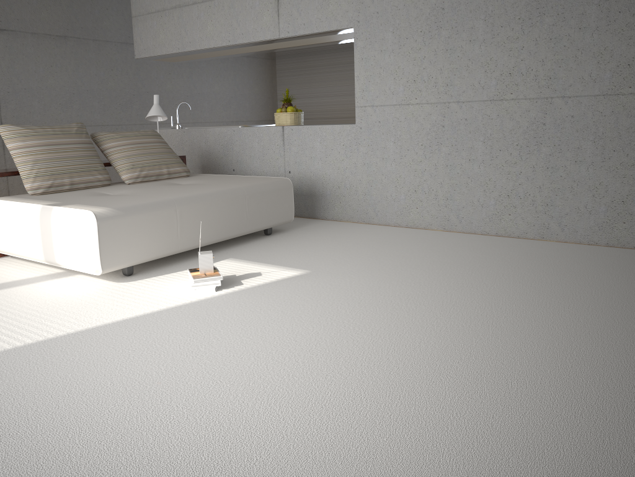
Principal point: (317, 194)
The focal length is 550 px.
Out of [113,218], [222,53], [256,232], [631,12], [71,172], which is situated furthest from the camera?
[222,53]

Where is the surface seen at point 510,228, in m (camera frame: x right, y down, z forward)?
(1.69, 0.30, 4.78)

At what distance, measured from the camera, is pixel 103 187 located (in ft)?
16.6

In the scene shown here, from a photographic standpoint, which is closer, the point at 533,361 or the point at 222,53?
the point at 533,361

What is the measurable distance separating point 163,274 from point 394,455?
2.60m

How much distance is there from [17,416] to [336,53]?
910 cm

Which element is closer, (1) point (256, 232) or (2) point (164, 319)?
(2) point (164, 319)

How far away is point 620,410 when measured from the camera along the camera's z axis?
1965 mm

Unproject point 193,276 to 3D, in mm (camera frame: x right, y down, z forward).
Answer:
(-798, 525, 3537)

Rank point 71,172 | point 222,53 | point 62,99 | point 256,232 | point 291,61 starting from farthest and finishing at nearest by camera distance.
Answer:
point 291,61, point 62,99, point 222,53, point 256,232, point 71,172

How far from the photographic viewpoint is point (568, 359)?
238 centimetres

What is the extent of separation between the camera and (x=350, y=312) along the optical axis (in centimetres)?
306

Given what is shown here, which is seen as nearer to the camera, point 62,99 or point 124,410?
point 124,410

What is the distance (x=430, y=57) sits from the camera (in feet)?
16.4

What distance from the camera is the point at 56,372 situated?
2.42 meters

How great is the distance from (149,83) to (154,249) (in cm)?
536

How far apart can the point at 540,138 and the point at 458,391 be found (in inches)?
118

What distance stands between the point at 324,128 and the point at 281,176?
2.61 ft

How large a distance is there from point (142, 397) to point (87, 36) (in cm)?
687

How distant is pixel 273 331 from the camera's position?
9.22 feet

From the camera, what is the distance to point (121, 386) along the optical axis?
2271 mm

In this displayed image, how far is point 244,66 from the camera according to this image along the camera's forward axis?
1042cm

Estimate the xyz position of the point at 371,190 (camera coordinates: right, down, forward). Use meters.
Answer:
(0.55, -0.04, 5.54)
